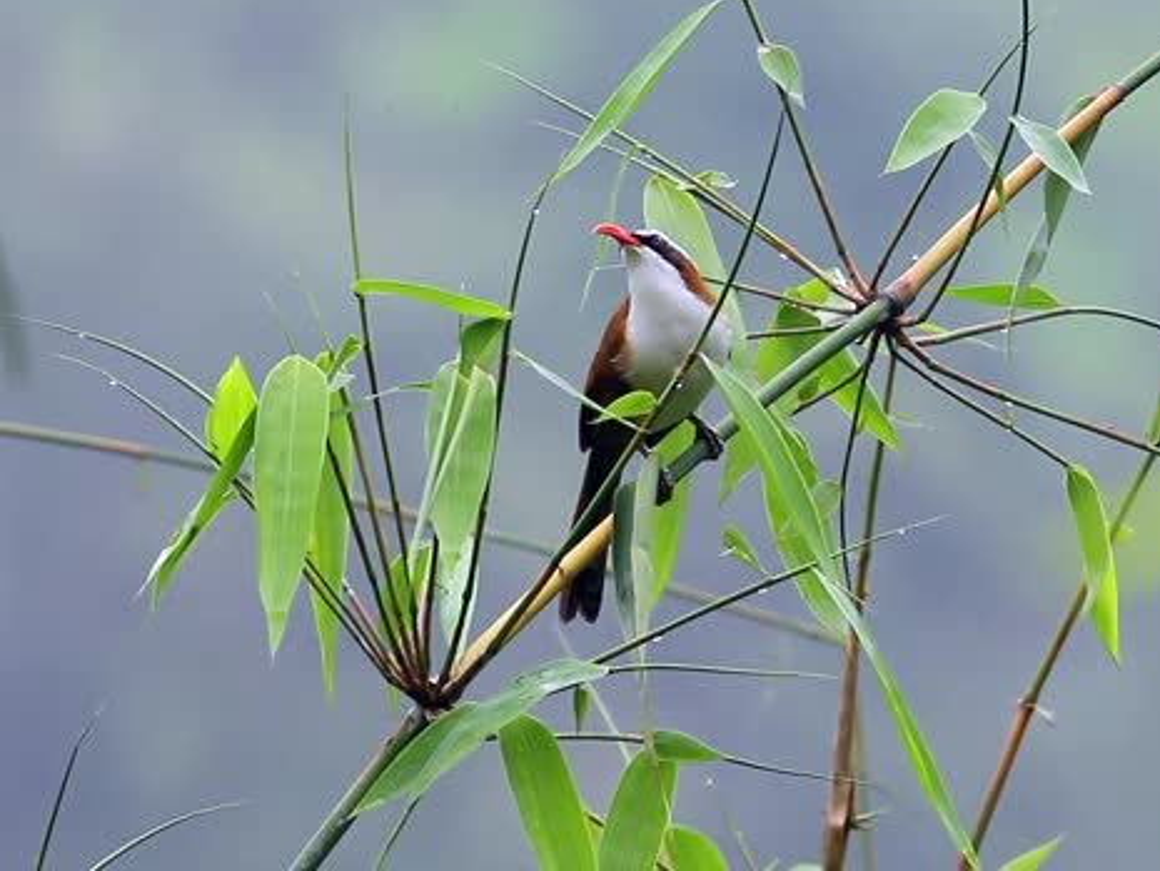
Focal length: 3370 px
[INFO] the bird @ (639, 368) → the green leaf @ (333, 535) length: 0.5 metres.
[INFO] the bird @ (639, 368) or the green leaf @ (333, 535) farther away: The bird.
